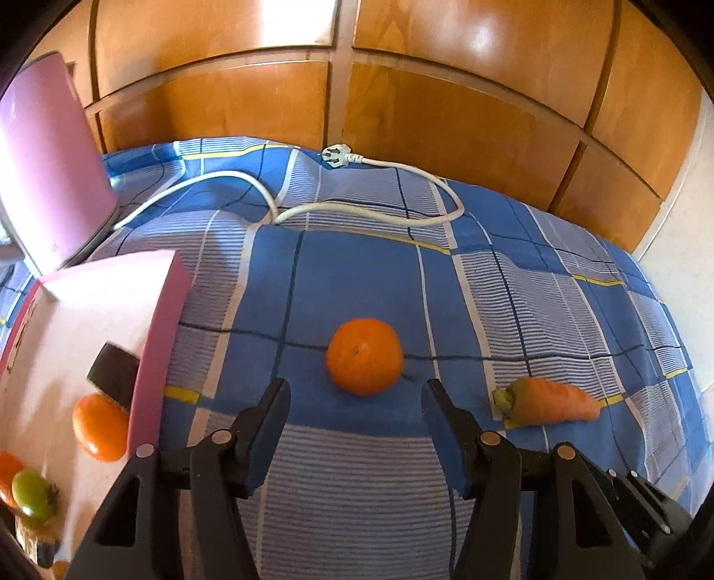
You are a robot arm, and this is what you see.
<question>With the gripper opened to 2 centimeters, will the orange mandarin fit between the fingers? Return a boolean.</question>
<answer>false</answer>
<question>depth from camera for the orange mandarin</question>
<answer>13.0 centimeters</answer>
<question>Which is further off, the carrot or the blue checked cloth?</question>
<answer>the blue checked cloth</answer>
